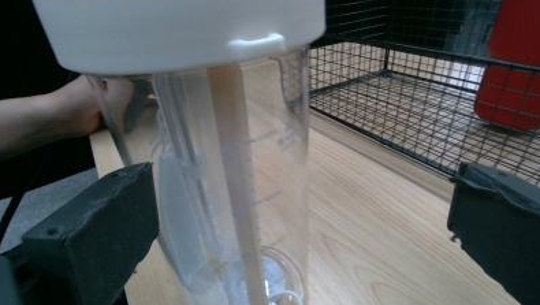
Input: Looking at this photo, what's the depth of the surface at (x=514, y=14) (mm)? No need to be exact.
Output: 261
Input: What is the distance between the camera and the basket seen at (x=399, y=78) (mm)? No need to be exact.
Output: 479
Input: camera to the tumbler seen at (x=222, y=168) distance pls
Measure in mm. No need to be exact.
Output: 88
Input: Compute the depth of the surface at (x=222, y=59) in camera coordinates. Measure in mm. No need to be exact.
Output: 68
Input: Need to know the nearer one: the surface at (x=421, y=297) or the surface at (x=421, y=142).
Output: surface at (x=421, y=297)
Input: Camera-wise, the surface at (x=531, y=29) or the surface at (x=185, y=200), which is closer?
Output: surface at (x=185, y=200)
